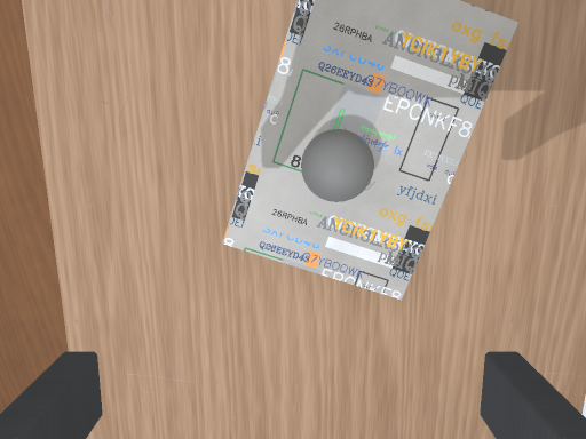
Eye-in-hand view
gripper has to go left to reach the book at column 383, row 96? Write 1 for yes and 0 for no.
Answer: 0
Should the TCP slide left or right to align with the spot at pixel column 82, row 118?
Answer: Left.
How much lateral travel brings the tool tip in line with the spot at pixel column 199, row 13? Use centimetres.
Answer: 5.7cm to the left.
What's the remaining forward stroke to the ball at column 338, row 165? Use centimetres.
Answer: 13.2cm.
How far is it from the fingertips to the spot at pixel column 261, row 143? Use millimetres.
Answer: 186mm.
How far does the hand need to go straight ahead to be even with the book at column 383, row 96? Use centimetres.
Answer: 17.3cm.
